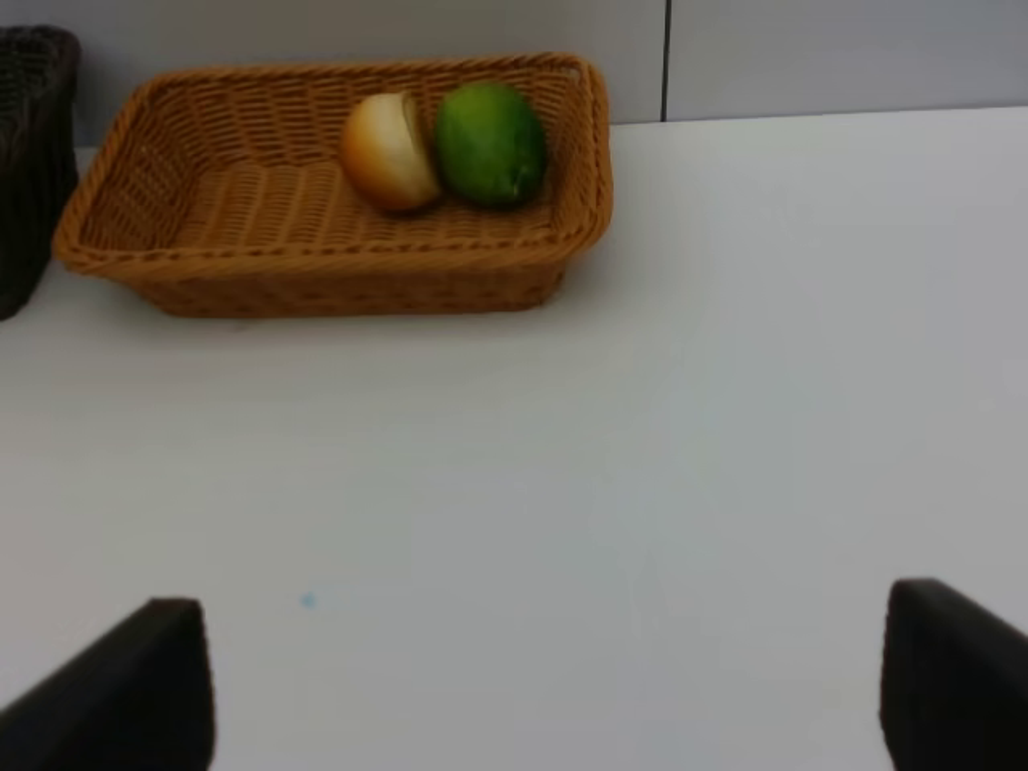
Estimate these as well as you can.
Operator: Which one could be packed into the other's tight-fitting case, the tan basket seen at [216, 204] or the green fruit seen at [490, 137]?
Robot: the green fruit
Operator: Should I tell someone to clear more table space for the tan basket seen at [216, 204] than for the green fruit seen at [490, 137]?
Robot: yes
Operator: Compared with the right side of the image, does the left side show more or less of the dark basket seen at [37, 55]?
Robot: more
